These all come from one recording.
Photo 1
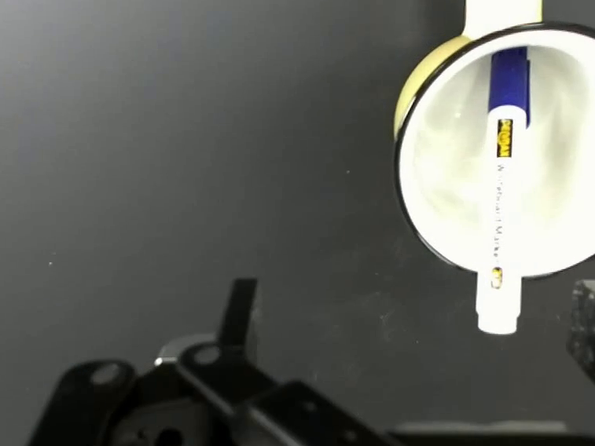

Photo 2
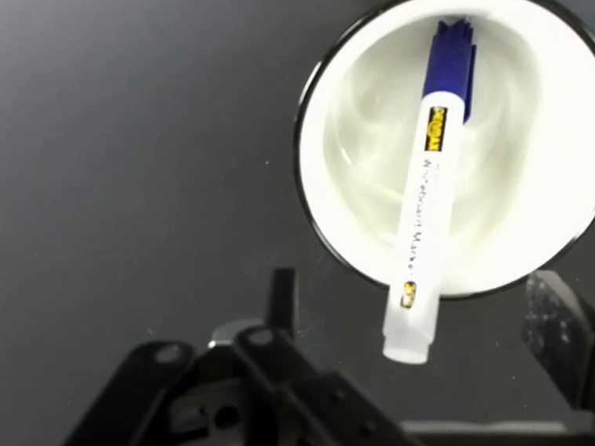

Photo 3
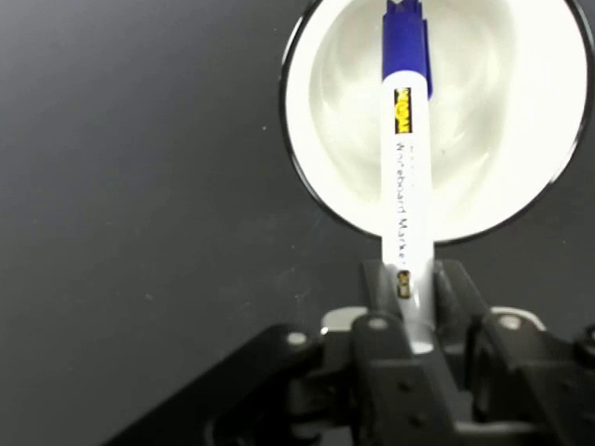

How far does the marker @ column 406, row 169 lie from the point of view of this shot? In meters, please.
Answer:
0.177
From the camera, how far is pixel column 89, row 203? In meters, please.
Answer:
0.288
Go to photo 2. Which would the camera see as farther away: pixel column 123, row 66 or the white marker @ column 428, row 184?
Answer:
pixel column 123, row 66
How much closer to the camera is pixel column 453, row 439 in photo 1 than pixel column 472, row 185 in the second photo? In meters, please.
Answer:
0.128
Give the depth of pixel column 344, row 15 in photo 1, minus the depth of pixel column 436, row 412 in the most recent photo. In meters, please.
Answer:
0.189
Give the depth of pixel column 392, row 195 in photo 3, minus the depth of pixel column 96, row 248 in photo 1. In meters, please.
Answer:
-0.157
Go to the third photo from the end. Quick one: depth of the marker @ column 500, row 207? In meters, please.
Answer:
0.221
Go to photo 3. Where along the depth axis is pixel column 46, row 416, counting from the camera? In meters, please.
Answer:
0.335
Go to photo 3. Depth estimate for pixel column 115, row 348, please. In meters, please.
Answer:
0.317
